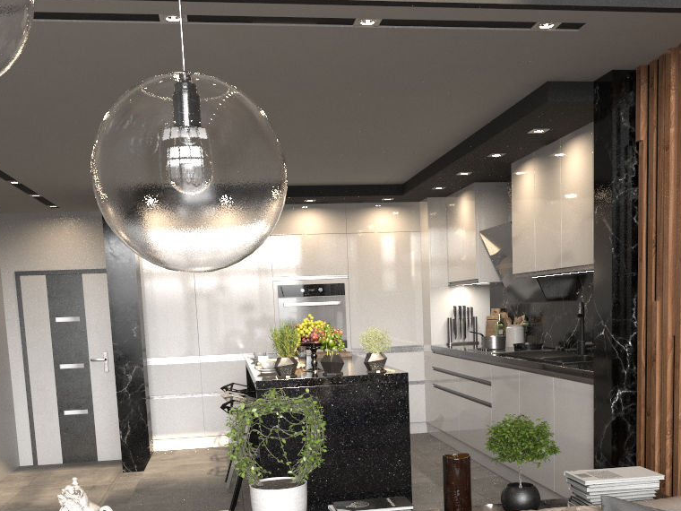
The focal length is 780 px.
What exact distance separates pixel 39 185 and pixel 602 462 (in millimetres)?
5026

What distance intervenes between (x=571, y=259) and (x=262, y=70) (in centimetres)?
225

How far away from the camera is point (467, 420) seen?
253 inches

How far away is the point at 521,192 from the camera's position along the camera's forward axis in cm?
575

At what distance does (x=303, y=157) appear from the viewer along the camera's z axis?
19.7ft

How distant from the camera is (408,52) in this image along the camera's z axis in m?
3.67

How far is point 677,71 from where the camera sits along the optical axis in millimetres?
3712

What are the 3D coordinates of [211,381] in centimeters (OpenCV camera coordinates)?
(-125, 120, 752)

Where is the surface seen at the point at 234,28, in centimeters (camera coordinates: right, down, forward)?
(-41, -86, 330)

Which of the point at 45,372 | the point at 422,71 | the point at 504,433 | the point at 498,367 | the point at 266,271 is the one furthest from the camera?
the point at 45,372

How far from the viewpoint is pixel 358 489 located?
4.51 m

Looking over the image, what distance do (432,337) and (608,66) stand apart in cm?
396

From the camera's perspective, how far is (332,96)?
4.35 m

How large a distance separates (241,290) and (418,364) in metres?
1.90

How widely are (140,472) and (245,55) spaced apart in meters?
4.63

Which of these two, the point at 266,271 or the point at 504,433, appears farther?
the point at 266,271

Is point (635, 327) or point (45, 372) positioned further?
point (45, 372)

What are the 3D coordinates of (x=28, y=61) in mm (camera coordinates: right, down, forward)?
(-1333, -807, 3615)

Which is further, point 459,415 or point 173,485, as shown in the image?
point 459,415

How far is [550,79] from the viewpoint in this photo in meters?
4.18

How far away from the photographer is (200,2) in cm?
303

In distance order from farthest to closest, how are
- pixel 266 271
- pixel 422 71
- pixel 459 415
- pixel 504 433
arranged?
pixel 266 271 → pixel 459 415 → pixel 422 71 → pixel 504 433

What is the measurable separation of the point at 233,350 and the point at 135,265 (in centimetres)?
120
